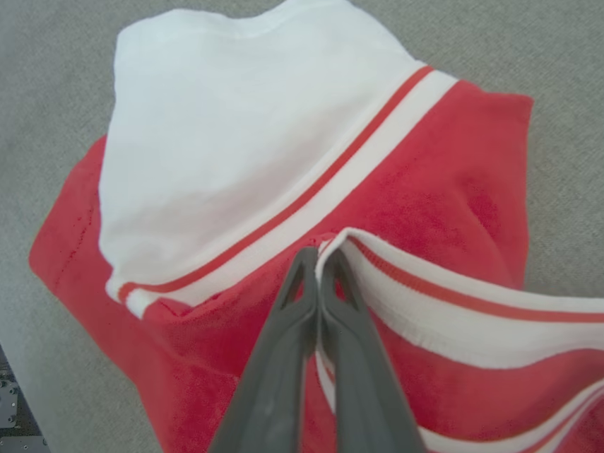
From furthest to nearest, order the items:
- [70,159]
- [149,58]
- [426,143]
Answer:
1. [70,159]
2. [149,58]
3. [426,143]

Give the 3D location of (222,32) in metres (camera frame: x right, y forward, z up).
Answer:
(-0.031, 0.134, 0.075)

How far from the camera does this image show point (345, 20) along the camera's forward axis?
0.125 meters

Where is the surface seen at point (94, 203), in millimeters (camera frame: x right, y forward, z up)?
(-82, 142, 9)

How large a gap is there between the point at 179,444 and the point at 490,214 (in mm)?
139

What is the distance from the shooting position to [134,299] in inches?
4.86

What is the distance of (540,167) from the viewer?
138 mm

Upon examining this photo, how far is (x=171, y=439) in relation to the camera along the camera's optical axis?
132 millimetres

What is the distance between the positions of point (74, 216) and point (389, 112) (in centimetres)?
13.0

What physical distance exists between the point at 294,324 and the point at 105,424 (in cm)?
14.6

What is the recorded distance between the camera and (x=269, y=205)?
123 millimetres

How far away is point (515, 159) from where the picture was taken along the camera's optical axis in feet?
0.387

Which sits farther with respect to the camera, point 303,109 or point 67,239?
point 67,239

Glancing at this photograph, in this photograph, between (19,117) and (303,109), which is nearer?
(303,109)

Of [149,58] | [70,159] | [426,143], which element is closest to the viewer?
[426,143]

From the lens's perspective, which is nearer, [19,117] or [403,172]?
[403,172]

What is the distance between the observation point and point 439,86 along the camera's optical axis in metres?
0.113

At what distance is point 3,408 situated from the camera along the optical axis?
1.150 feet

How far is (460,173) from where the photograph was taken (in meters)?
0.111

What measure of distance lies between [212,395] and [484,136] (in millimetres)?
135

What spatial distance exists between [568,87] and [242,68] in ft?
0.471

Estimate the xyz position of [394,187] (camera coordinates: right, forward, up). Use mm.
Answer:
(31, 113, 13)

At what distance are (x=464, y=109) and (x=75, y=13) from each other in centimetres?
22.7
